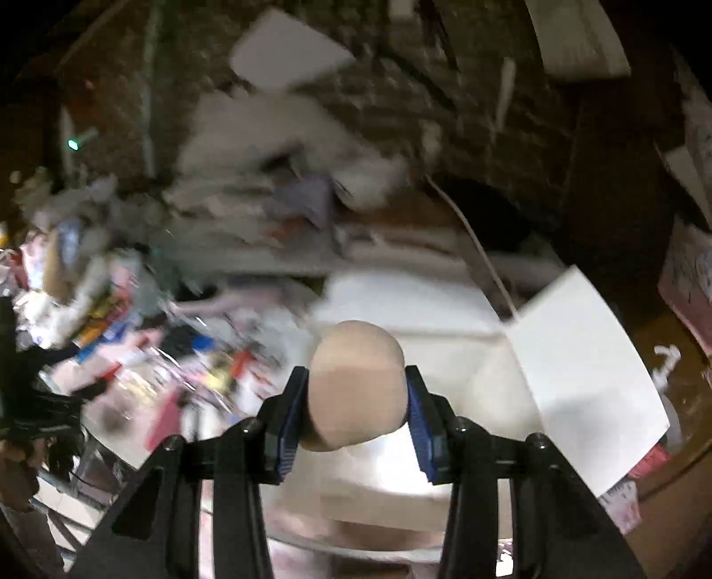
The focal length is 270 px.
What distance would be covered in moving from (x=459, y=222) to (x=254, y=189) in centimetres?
33.6

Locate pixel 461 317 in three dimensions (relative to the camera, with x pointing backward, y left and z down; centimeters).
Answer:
(-19.4, -8.0, 1.2)

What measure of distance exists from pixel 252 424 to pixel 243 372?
0.206 m

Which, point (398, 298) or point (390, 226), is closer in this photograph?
point (398, 298)

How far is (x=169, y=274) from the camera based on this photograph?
381 millimetres

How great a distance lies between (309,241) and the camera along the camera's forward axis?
0.397 m

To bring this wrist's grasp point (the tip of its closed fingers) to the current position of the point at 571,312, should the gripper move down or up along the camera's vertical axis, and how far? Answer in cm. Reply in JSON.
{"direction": "up", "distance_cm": 2.9}

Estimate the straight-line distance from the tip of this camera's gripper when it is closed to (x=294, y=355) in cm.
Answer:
23.7

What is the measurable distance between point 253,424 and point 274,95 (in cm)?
58.6

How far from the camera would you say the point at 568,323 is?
0.133m

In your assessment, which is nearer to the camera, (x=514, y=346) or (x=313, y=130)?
(x=514, y=346)

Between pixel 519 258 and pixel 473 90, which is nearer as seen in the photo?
pixel 519 258

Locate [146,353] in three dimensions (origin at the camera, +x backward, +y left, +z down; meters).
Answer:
(-0.319, 0.316, 0.079)

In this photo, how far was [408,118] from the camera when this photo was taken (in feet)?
1.654

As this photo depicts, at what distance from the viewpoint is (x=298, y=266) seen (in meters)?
0.362

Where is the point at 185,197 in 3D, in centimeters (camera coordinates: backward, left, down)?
(-39.0, 30.1, -18.3)

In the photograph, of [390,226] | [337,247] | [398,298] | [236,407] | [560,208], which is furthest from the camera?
[560,208]

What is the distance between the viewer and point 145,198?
51.0cm

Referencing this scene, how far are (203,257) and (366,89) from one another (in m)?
0.493

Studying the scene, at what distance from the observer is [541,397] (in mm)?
133

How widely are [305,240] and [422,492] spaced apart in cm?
36.3

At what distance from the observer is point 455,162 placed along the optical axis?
1.786ft

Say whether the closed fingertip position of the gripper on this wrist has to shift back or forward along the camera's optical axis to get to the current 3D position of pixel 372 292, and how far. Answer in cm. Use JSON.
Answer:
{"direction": "forward", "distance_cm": 9.6}

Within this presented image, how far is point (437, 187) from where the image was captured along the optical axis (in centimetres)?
42.1

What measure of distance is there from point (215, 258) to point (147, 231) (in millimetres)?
271

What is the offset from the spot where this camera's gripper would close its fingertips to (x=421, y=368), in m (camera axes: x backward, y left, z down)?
(-0.091, -0.054, 0.020)

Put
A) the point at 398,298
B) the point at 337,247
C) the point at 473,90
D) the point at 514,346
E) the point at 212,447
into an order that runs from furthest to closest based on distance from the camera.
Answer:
the point at 473,90
the point at 337,247
the point at 398,298
the point at 514,346
the point at 212,447
